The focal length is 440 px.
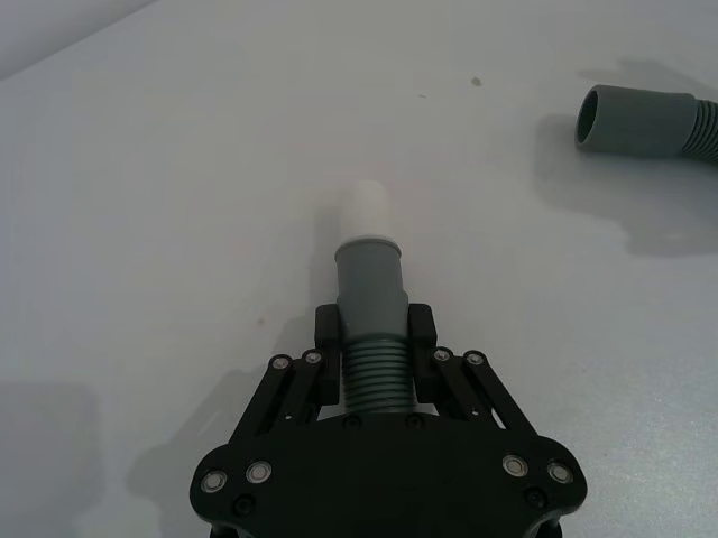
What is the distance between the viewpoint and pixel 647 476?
142mm

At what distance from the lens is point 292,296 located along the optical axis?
152mm

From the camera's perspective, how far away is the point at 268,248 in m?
0.157

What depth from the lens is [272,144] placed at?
0.577ft

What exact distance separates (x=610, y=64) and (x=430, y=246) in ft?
0.529

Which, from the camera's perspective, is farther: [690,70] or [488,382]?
[690,70]

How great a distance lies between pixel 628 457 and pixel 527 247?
0.080 meters

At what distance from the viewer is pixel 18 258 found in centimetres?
14.3

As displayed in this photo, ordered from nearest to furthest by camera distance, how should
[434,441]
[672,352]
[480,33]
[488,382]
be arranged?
[434,441], [488,382], [672,352], [480,33]

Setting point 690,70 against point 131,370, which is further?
point 690,70

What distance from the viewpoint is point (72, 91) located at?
174 mm

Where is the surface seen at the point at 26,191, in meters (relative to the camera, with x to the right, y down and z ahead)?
(-0.116, -0.028, 0.153)

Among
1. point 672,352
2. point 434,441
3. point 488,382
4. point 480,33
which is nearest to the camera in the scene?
point 434,441

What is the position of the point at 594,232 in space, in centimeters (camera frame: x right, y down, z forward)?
(9.8, -1.6, 18.3)

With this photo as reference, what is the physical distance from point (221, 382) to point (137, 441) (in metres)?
0.028

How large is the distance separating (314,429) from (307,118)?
13.1 cm

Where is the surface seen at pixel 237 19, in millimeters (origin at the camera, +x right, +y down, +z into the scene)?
(-56, -117, 203)

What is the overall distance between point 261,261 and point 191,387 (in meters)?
0.047

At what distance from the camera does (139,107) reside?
17.5 cm

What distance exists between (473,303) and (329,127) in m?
0.093

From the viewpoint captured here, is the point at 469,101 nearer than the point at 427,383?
No

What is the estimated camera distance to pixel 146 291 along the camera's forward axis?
0.144 m

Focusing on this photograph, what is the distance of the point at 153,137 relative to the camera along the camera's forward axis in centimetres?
17.0
